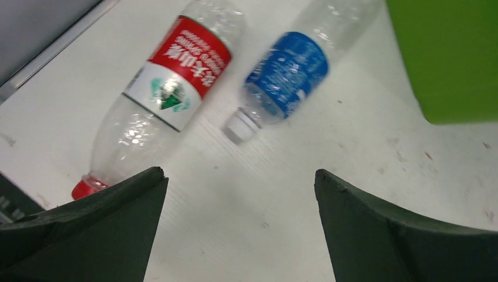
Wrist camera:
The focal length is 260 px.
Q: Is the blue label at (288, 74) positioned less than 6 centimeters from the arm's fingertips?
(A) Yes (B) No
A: B
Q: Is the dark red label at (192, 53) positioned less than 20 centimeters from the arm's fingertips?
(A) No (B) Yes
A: B
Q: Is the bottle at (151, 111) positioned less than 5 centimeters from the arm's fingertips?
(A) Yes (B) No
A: B
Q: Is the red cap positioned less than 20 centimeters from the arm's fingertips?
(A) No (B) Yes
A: B
